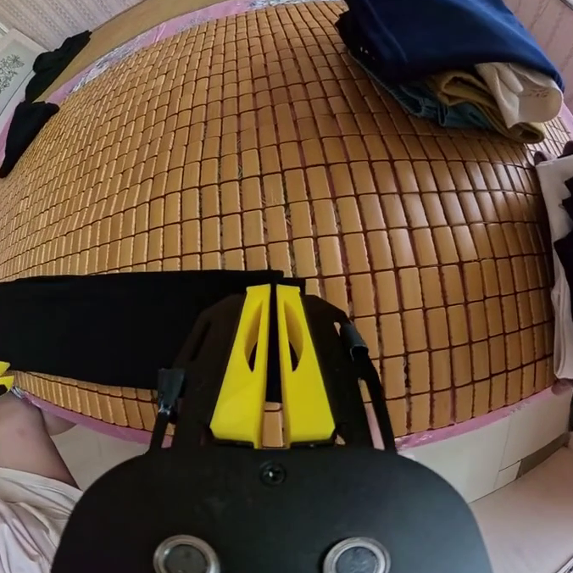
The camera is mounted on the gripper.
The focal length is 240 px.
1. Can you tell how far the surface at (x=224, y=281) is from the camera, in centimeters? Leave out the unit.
22.7
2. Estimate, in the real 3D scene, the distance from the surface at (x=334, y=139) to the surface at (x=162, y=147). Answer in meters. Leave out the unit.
0.229
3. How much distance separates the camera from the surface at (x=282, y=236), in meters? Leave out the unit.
0.225
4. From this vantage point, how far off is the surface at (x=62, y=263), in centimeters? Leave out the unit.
27.0
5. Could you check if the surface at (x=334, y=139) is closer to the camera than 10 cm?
No.
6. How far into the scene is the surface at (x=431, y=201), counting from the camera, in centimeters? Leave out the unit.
21.3
